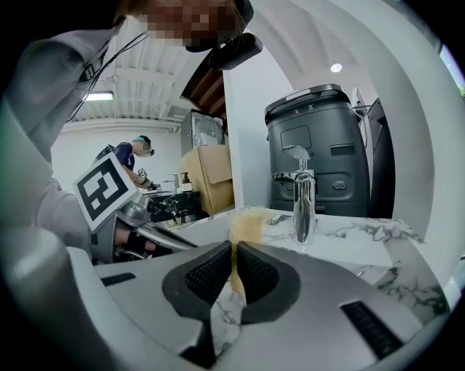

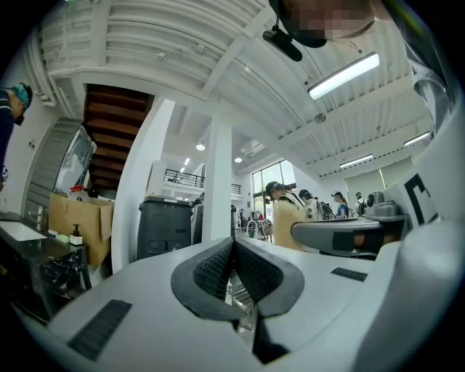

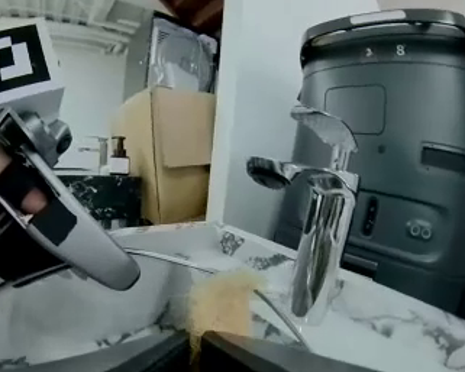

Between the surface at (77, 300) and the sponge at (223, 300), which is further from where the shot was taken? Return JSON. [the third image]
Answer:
{"answer": "surface at (77, 300)"}
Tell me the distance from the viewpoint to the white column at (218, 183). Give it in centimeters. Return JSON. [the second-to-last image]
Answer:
{"answer_cm": 120.6}
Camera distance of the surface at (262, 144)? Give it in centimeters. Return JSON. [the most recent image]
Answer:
{"answer_cm": 87.6}
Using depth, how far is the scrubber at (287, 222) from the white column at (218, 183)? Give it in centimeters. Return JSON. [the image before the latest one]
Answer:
{"answer_cm": 109.5}
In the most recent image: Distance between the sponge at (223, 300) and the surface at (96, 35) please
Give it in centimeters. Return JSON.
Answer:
{"answer_cm": 386.1}
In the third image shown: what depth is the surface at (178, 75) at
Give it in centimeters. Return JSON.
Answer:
{"answer_cm": 166.3}
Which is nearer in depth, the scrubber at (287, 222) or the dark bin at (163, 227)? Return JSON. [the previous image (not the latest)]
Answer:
{"answer": "scrubber"}
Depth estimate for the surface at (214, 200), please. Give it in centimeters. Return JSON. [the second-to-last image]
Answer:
{"answer_cm": 111.9}
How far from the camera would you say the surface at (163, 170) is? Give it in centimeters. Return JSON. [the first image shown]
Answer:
{"answer_cm": 312.5}
